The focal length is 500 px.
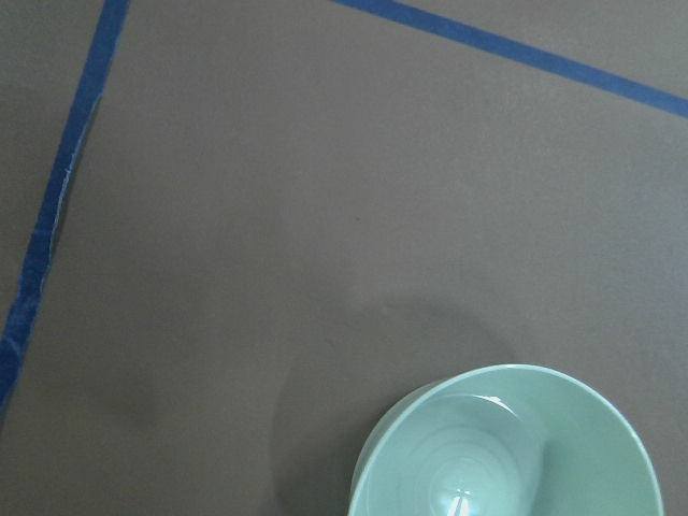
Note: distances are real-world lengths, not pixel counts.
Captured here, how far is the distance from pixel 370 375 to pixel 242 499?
71 mm

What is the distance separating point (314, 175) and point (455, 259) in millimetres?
73

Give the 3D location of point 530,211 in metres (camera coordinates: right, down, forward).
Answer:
(0.087, -0.023, 0.233)

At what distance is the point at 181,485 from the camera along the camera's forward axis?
195mm

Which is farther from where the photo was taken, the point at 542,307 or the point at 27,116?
the point at 542,307

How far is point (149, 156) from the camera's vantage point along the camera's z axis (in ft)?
0.667

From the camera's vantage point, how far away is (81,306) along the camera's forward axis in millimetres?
193

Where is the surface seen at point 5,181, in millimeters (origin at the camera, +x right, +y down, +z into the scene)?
(-131, -31, 192)

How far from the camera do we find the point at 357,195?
0.218m

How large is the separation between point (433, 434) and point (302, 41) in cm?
18.0

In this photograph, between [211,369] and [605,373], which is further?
[605,373]

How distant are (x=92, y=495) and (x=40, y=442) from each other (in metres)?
0.028

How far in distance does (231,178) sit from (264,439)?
10.8 centimetres

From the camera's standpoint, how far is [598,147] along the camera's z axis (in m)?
0.243

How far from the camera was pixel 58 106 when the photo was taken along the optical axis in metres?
0.198

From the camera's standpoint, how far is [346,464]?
207mm

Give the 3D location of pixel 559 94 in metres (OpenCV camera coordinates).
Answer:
(0.104, -0.081, 0.242)

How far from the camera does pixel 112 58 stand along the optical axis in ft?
0.669

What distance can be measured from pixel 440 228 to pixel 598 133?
96 mm

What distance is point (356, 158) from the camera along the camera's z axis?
8.64 inches

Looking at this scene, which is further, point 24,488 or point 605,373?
point 605,373
